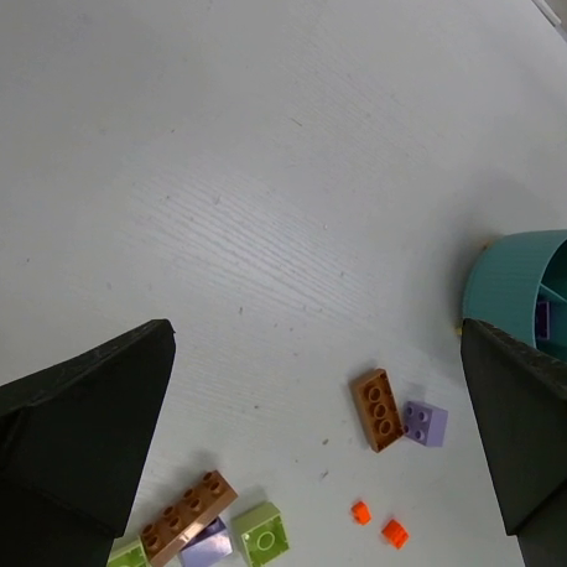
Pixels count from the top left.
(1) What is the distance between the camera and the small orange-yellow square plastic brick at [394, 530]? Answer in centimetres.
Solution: around 42.2 centimeters
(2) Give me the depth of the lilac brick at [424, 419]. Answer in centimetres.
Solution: around 41.3 centimeters
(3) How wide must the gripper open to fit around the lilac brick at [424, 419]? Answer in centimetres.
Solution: around 3.4 centimeters
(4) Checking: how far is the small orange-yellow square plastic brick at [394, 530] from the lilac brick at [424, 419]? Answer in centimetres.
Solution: around 10.4 centimeters
